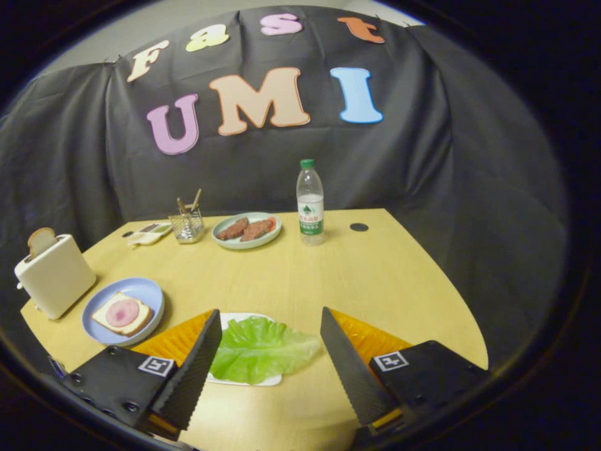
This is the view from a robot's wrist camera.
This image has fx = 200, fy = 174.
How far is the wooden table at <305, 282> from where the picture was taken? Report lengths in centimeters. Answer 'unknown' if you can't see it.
Estimated at 40.1 cm.
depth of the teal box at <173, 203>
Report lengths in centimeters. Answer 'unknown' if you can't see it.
unknown
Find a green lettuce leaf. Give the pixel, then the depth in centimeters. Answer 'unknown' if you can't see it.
<260, 348>, 23.8 cm
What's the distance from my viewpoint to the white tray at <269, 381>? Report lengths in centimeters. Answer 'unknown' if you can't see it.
It's 18.8 cm away.
